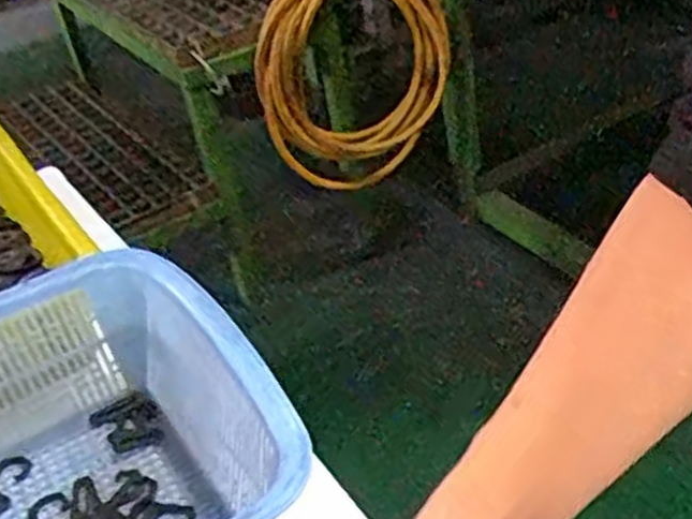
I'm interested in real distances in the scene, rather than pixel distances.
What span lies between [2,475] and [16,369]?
67 mm

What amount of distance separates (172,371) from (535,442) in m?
0.30

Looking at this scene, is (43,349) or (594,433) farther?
(43,349)

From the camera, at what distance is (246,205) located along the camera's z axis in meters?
1.73

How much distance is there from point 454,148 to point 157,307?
127.5 cm

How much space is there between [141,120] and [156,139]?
45mm

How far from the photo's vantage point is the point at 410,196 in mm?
1791

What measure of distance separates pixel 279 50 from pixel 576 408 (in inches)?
45.81

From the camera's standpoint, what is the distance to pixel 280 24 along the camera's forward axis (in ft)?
4.59

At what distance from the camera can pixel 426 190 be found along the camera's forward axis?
1.79m

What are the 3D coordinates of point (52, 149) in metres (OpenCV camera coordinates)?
(-0.502, -0.191, 1.569)

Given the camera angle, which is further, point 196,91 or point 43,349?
point 196,91

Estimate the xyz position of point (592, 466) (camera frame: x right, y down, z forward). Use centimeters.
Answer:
(10.7, 9.0, 35.4)

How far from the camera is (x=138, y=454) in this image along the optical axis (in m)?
0.58

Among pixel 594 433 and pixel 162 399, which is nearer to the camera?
pixel 594 433

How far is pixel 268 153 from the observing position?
1715 mm

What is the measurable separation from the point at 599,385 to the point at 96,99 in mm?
1339

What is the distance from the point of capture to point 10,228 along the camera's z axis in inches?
30.39

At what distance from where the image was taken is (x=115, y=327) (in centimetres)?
59.7

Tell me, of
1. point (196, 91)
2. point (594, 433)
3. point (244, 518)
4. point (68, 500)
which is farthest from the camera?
point (196, 91)

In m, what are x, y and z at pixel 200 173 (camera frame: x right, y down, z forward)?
(-0.260, -0.158, 1.607)

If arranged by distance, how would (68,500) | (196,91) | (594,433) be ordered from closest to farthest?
(594,433), (68,500), (196,91)

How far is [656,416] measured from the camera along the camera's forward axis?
0.35 metres
